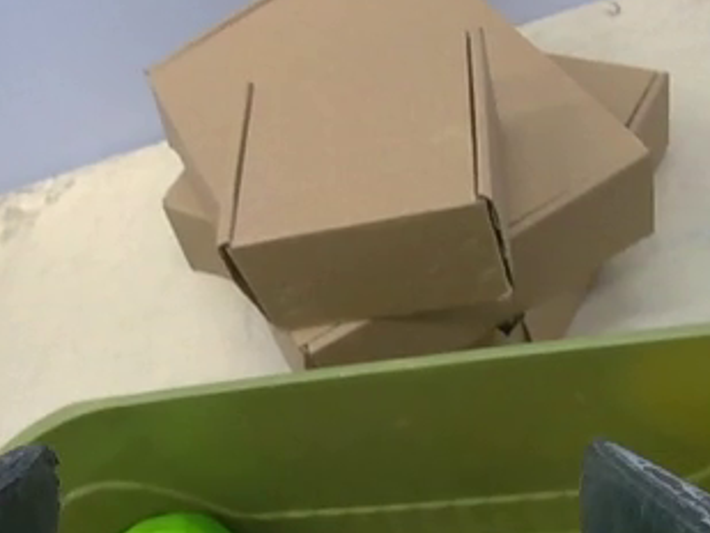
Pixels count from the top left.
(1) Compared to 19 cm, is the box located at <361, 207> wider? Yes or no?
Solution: No
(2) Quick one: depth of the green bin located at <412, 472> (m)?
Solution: ~0.395 m
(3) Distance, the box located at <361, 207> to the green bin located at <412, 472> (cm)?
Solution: ~11.8 cm
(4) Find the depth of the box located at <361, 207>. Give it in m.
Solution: ~0.357 m
